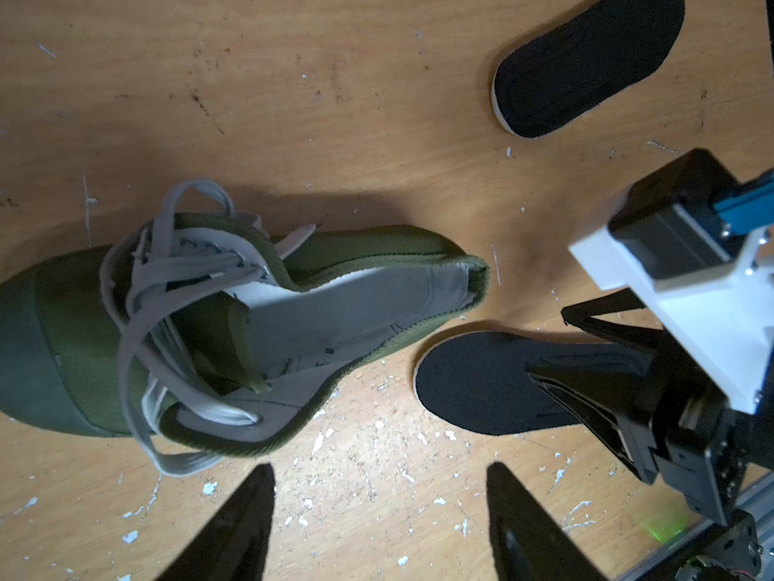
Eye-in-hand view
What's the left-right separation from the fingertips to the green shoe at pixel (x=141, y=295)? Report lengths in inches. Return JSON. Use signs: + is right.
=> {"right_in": -3.5}
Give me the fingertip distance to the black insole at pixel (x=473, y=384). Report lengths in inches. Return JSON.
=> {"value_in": 7.3}
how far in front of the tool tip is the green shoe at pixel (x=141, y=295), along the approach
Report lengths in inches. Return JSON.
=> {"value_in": 1.9}
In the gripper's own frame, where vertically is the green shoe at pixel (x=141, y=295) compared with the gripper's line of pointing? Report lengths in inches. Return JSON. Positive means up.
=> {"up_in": 1.2}
